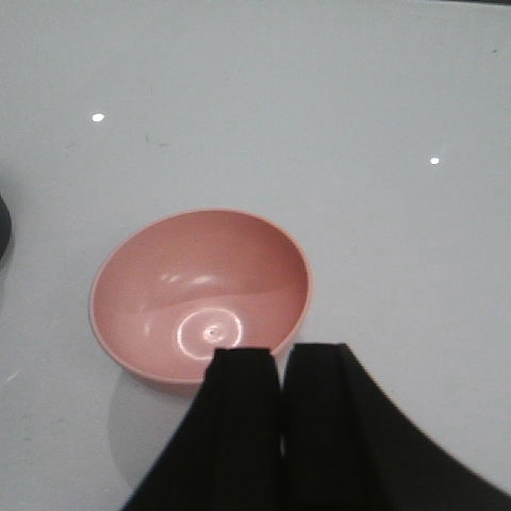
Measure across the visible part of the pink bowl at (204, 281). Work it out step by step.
Real span ≈ 13.1 cm
Edges: (94, 332), (304, 256)
Span in pixels = √((304 - 94)² + (332 - 256)²) = 223 px
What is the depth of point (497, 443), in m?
0.308
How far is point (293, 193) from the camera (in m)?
0.465
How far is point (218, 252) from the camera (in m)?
0.373
